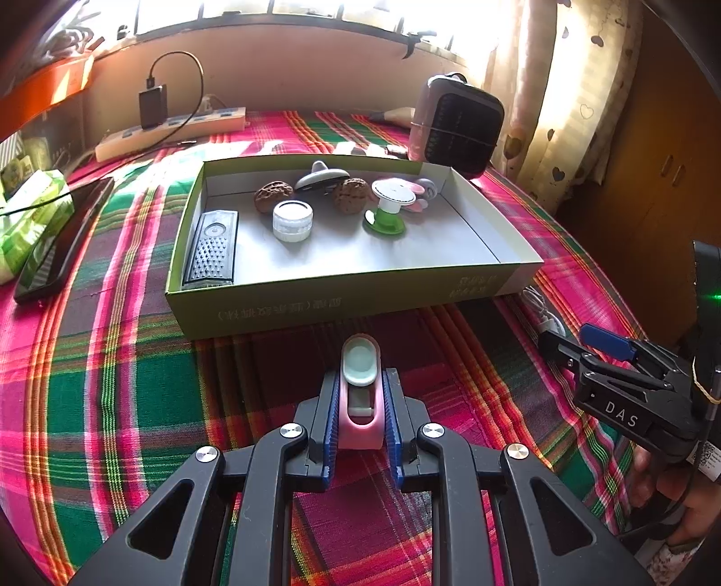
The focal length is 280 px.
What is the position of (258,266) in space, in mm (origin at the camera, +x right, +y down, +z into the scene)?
(-62, -25, 162)

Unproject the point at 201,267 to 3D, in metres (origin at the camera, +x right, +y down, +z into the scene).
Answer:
(-0.079, -0.020, 0.121)

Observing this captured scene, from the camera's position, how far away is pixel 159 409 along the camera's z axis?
0.323 feet

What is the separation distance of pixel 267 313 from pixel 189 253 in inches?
2.50

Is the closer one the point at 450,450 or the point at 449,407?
the point at 450,450

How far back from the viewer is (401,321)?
6.33 inches

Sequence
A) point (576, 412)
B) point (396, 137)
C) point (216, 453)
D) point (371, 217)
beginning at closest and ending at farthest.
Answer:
1. point (216, 453)
2. point (576, 412)
3. point (371, 217)
4. point (396, 137)

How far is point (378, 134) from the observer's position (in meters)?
0.411

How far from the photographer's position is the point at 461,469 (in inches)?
2.41

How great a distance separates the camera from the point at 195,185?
0.151 m

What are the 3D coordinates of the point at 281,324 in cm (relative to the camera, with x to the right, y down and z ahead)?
(-3.9, 0.9, 13.5)

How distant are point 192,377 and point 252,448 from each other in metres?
0.062

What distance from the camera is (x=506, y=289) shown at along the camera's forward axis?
190 millimetres

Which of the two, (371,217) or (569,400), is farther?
(371,217)

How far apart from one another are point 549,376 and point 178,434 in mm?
223

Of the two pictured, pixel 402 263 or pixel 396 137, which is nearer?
pixel 402 263

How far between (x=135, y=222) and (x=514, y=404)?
30.6 centimetres

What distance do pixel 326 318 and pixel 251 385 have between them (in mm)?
51

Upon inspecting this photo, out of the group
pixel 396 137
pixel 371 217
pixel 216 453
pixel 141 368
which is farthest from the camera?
pixel 396 137

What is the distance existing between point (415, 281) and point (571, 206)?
1041mm

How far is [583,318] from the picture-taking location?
21.1 cm

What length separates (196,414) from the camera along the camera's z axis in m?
0.103

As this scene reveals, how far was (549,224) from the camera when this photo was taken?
33.7 cm
